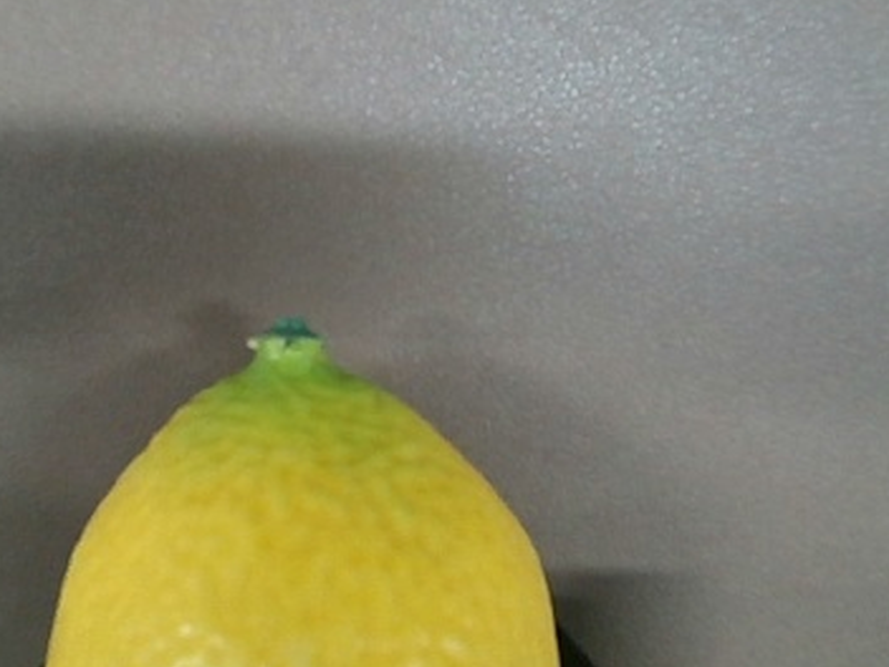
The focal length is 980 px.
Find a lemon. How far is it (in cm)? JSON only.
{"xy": [304, 663], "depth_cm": 9.2}
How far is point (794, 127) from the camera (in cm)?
14.3
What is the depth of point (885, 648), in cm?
15.2
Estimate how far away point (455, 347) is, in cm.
14.4
